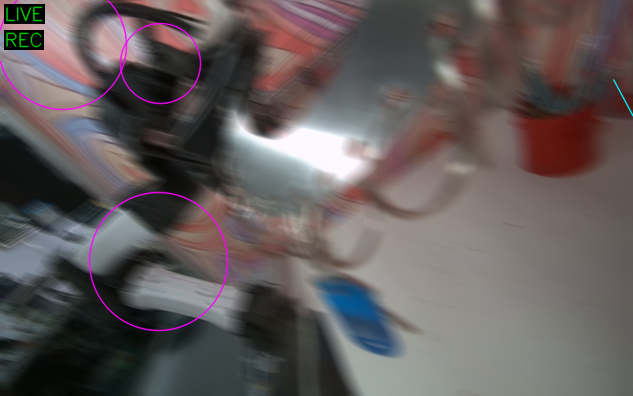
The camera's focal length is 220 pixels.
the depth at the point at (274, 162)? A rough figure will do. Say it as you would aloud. seventy-eight millimetres
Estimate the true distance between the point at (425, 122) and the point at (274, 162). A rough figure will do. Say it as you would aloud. seven hundred fourteen millimetres
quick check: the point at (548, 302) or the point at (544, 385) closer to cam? the point at (544, 385)
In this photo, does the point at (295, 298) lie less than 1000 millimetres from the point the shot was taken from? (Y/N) Y
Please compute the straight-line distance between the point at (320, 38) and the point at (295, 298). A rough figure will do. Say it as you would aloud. five hundred ninety-three millimetres
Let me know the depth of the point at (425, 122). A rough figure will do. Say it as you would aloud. six hundred fifty-five millimetres
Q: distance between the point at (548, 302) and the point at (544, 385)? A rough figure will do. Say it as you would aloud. ninety-five millimetres
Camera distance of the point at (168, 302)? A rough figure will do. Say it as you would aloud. three hundred eighty-six millimetres
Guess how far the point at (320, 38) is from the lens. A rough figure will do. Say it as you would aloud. five hundred twenty-three millimetres
